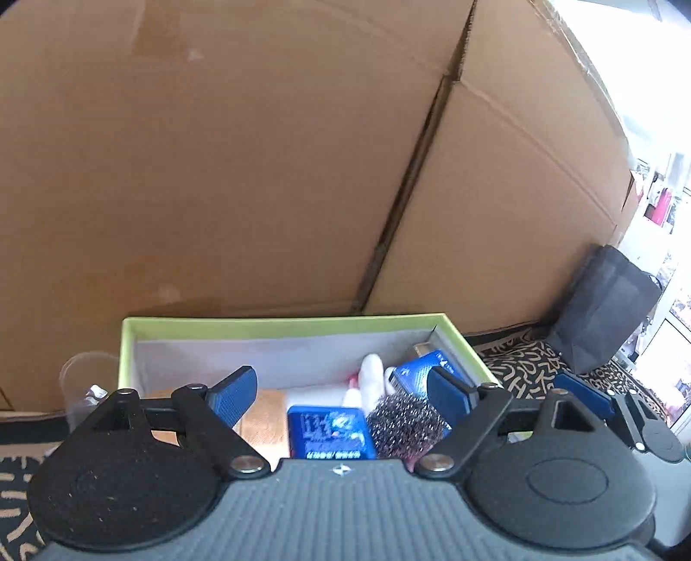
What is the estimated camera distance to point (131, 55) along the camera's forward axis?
0.098 meters

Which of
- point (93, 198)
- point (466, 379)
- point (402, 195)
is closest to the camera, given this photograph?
point (93, 198)

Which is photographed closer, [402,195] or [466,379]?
[402,195]

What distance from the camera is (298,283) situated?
0.243 m

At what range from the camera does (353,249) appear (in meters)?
0.251

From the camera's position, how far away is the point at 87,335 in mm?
169

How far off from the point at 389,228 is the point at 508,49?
199 mm

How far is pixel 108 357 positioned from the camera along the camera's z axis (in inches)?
7.32

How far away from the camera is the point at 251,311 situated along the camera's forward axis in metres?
0.235

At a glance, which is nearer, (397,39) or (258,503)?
(258,503)

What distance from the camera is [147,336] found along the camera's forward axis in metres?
0.186

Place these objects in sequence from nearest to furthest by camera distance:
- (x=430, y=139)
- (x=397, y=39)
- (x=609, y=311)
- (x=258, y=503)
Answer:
(x=258, y=503) < (x=397, y=39) < (x=430, y=139) < (x=609, y=311)

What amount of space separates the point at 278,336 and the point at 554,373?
0.486 metres

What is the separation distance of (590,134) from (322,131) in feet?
1.310

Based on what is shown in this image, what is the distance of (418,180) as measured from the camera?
23.1 cm

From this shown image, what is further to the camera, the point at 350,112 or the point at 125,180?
the point at 350,112

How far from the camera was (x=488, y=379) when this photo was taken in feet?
0.808

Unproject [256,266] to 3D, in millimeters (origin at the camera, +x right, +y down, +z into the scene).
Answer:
(-58, -18, 215)

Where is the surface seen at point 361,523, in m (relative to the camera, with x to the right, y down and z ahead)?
(0.003, 0.038, 0.043)

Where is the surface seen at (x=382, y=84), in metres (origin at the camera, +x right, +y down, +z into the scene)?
(0.026, -0.135, 0.175)

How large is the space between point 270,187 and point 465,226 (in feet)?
0.628

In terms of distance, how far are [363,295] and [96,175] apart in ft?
0.751

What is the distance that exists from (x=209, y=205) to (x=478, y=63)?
0.224 m
